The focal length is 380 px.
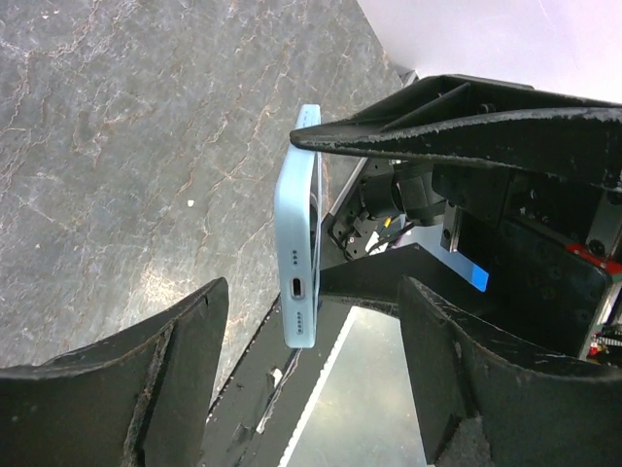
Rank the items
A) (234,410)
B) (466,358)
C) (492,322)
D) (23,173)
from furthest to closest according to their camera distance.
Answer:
1. (234,410)
2. (23,173)
3. (492,322)
4. (466,358)

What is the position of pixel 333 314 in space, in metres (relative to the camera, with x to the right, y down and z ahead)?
(0.023, 0.108, 0.515)

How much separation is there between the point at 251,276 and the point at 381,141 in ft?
1.03

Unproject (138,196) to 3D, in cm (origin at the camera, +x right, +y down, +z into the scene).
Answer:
(-16.7, -3.6, 35.5)

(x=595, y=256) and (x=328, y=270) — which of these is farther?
(x=328, y=270)

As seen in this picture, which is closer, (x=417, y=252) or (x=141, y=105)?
(x=417, y=252)

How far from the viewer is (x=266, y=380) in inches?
17.10

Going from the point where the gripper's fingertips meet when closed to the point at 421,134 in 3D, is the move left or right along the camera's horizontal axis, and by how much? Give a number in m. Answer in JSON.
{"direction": "right", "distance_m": 0.040}

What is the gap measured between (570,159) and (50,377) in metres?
0.14

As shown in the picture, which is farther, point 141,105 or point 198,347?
point 141,105

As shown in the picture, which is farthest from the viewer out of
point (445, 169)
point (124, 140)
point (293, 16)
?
point (293, 16)

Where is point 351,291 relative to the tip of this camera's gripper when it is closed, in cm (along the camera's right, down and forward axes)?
(1.9, 0.9, 4.0)

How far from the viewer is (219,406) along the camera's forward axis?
1.286ft

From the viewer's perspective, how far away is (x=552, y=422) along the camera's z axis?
5.5 cm

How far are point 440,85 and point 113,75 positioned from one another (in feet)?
1.01

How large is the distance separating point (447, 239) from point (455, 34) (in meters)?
0.56

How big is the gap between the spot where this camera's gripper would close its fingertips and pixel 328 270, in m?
0.06

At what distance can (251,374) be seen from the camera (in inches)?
16.58

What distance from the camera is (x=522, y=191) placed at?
0.17m

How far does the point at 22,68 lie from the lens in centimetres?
30.0

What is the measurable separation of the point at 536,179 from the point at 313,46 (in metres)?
0.46

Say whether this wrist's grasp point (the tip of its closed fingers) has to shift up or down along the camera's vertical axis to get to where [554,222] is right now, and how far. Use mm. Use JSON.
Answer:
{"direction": "up", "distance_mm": 24}

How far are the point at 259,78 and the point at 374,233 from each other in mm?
277

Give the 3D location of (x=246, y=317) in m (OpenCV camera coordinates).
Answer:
(-0.078, 0.092, 0.425)

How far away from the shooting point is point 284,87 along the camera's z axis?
0.49 metres

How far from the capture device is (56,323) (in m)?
0.30

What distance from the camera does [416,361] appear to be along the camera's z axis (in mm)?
119
